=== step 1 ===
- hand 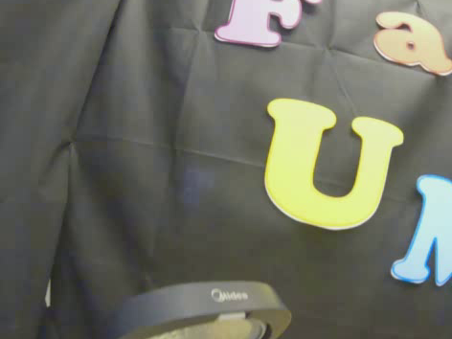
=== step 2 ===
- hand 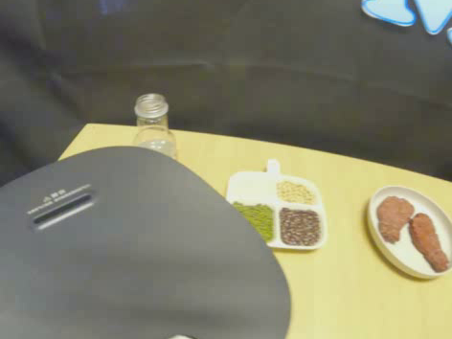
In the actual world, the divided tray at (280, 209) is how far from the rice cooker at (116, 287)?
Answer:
35.4 cm
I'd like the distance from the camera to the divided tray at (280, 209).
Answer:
47.9 cm
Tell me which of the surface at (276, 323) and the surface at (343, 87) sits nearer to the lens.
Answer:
the surface at (276, 323)
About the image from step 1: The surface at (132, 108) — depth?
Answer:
84.4 cm
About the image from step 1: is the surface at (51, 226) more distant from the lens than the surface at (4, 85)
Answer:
yes
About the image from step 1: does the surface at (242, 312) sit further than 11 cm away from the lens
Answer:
yes
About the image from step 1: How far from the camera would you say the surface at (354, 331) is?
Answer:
67.3 cm
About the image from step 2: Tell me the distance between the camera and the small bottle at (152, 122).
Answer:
38.1 cm
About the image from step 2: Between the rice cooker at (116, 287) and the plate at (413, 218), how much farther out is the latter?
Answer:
32.9 cm
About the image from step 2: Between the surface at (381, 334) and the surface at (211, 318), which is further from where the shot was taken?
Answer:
the surface at (381, 334)
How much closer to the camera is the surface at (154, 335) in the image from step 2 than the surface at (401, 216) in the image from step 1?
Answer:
54.6 cm
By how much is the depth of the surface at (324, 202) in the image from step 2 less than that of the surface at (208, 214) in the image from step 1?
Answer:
26.2 cm
